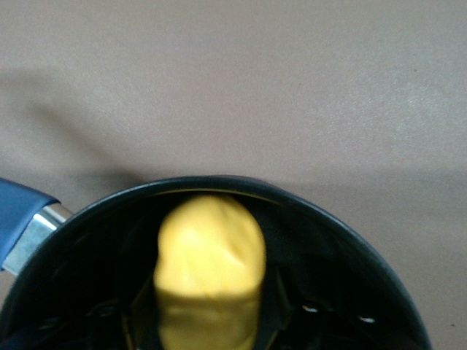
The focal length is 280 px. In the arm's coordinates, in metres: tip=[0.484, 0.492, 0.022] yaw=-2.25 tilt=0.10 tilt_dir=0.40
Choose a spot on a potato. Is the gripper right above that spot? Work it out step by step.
Potato: pixel (210, 273)
Going straight down, the gripper lands at: (216, 278)
Offset right in the picture ≈ 0.002 m
Offset up in the picture ≈ 0.017 m
Picture right, in the arm's axes = (cos(yaw), sin(yaw)) = (cos(-2.25), sin(-2.25)) = (-0.628, -0.778)
Picture up, in the arm's axes = (-sin(yaw), cos(yaw)) = (0.778, -0.628)
Move = offset right * picture right + offset up * picture up = 0.002 * (-0.628, -0.778) + 0.017 * (0.778, -0.628) = (0.012, -0.012) m
Target = tip + move = (0.484, 0.492) + (0.012, -0.012) = (0.496, 0.480) m
Length of the move = sqrt(0.012^2 + (-0.012)^2) = 0.017 m
Lined up (within 0.02 m)? 0.017 < 0.02, so yes
